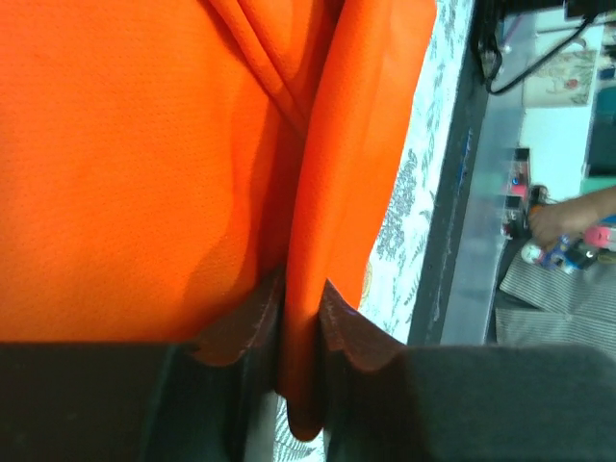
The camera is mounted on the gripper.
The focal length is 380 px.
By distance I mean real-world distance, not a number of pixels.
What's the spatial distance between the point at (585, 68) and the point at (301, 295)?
Close to 0.809 m.
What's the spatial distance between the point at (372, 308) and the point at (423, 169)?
Close to 0.120 m.
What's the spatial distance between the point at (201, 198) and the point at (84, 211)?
Close to 0.033 m.
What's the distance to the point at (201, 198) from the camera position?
Estimated at 0.115 m.
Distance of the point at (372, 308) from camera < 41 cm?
yep
